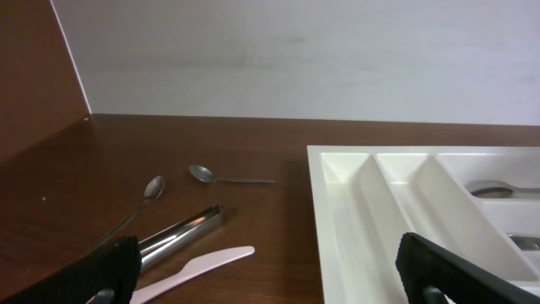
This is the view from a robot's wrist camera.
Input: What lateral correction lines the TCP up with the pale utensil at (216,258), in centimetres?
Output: 5.8 cm left
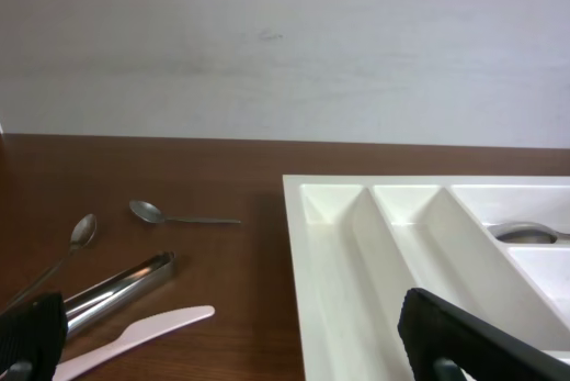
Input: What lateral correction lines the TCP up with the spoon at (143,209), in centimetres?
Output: 11.0 cm left
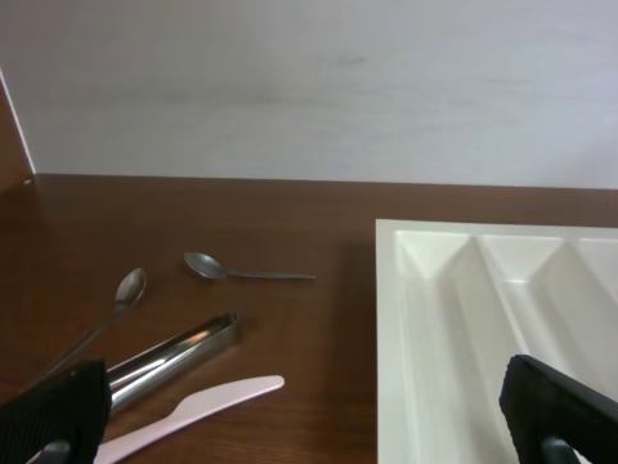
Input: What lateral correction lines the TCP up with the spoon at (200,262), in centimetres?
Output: 11.0 cm left
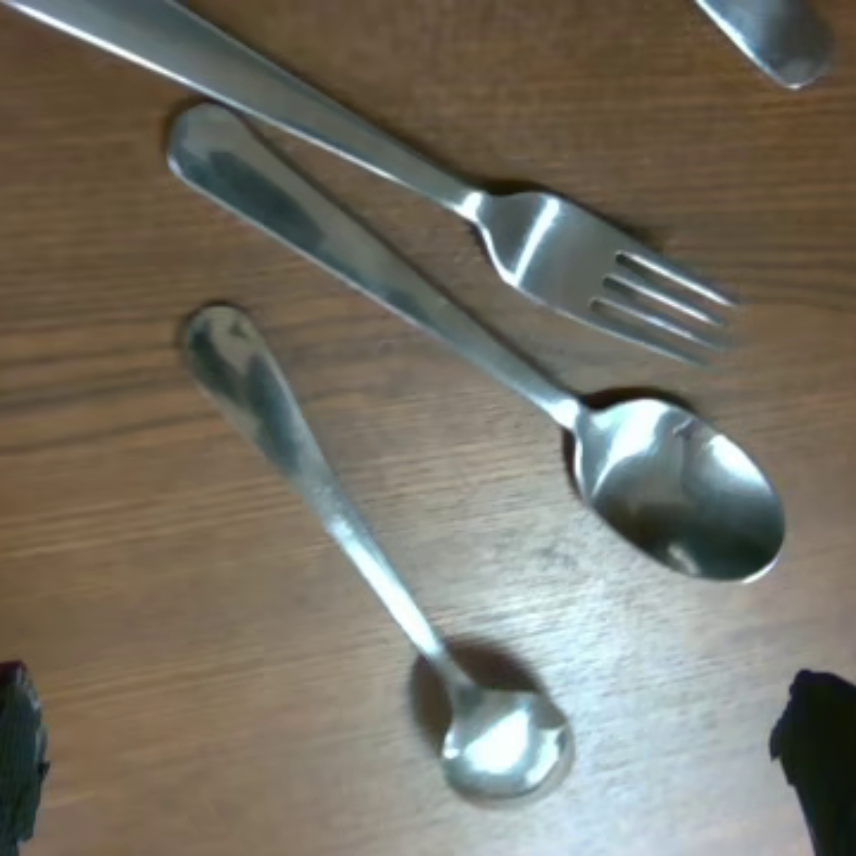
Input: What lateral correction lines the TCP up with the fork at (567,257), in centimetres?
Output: 4.0 cm right
